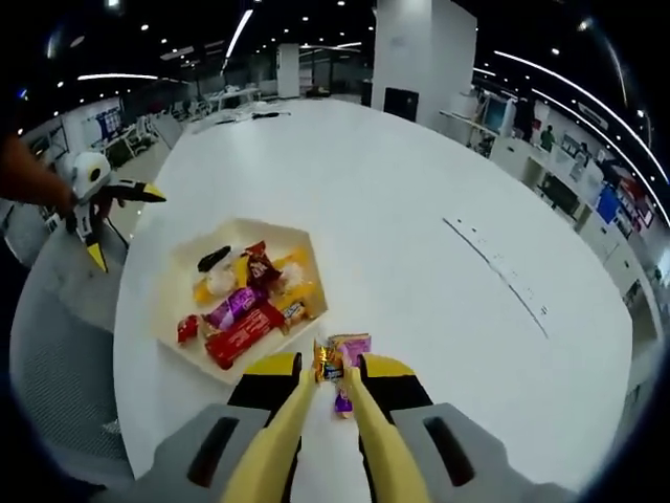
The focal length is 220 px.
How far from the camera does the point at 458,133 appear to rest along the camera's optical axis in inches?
83.89

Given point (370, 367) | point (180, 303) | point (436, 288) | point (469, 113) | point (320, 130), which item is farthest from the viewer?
point (469, 113)

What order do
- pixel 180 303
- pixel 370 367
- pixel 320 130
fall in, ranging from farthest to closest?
pixel 320 130, pixel 180 303, pixel 370 367

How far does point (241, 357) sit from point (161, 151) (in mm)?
1101

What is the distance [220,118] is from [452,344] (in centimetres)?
142.2

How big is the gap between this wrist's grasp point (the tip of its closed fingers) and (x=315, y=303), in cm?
9.8

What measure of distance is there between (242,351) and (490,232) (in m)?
0.456

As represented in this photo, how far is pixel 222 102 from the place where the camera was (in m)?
3.865

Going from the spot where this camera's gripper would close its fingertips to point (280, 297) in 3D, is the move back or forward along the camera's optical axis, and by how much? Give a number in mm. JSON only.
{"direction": "forward", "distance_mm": 101}

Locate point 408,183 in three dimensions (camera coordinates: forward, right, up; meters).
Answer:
(0.455, 0.173, 0.162)

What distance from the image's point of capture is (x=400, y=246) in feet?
1.036

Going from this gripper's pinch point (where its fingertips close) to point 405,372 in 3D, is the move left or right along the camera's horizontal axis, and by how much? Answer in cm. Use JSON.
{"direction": "right", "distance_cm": 2.0}

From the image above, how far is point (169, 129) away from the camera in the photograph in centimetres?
78.5

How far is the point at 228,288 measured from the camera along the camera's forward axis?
0.233 metres

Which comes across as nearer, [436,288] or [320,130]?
[436,288]

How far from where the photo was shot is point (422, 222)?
0.359 metres

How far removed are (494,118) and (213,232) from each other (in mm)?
2473

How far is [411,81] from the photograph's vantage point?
194.2 cm

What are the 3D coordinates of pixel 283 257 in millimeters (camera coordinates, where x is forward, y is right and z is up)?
(284, -63, -1)

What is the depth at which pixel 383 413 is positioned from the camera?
0.184 ft

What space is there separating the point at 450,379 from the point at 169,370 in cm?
30.8

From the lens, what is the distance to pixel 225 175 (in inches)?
18.57

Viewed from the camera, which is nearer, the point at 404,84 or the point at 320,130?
the point at 320,130

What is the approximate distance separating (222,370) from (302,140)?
0.670 m

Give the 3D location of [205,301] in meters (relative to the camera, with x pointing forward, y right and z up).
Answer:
(0.227, -0.147, -0.053)

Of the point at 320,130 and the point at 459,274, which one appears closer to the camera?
the point at 459,274

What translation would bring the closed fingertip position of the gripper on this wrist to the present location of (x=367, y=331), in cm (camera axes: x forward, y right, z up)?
(9.8, 2.8, -2.5)
